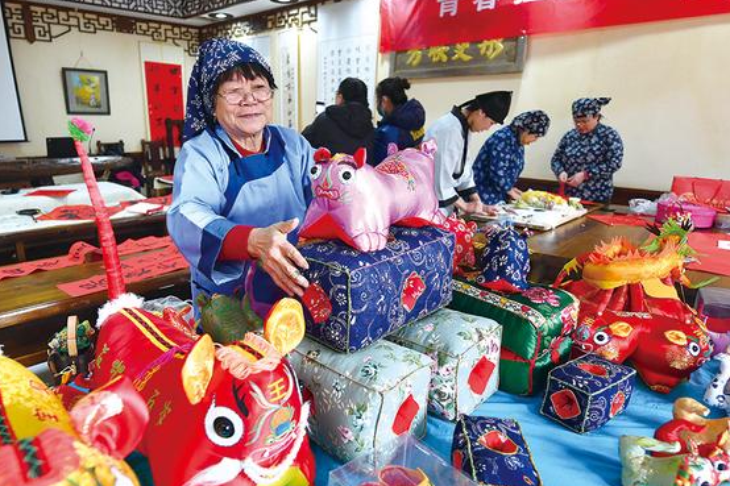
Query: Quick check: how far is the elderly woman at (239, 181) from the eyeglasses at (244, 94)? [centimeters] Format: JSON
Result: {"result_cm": 20.3}
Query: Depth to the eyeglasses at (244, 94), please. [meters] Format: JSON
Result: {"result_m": 1.381}
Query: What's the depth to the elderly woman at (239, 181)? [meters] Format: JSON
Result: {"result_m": 1.443}
